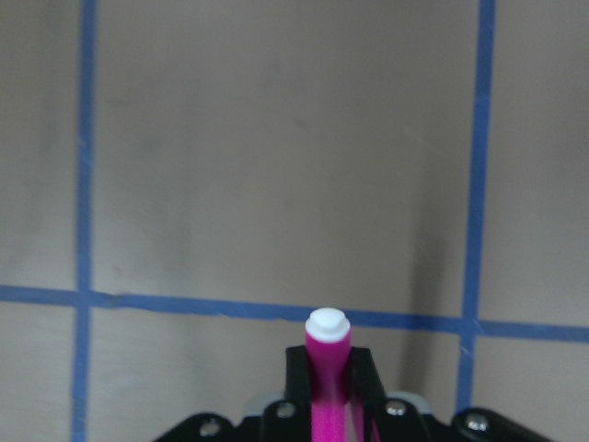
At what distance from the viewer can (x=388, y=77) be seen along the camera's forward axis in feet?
1.00

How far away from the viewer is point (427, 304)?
294mm

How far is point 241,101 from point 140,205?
104 millimetres

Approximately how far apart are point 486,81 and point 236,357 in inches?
10.28

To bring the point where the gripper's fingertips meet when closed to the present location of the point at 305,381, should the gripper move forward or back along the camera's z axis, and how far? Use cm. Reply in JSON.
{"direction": "back", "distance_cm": 2.7}

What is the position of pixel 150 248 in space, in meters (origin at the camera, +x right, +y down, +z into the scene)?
(-0.105, 0.021, 0.299)

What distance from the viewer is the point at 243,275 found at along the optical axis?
11.71 inches

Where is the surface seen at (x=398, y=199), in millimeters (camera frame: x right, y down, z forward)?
(70, -13, 299)

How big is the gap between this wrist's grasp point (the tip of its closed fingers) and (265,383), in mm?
146

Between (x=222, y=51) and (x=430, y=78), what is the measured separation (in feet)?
0.50

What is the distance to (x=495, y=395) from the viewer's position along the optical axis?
0.948 ft

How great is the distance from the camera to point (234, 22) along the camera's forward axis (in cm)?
31.1

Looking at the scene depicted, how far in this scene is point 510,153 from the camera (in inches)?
11.79

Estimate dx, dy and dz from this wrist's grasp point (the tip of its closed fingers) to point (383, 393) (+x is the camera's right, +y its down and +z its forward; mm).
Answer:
(13, -9, -36)

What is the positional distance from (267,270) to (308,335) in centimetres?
15.3

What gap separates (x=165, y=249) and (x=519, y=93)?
27.3 centimetres

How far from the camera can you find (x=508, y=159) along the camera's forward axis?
0.30 meters

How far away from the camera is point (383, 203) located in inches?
11.79

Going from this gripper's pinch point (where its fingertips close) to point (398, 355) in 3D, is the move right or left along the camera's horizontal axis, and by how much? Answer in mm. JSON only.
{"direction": "right", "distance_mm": 56}

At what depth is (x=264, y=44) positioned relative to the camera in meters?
0.31

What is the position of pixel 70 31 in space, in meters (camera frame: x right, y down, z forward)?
(-0.169, -0.138, 0.312)

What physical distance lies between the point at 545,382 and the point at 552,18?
0.26m
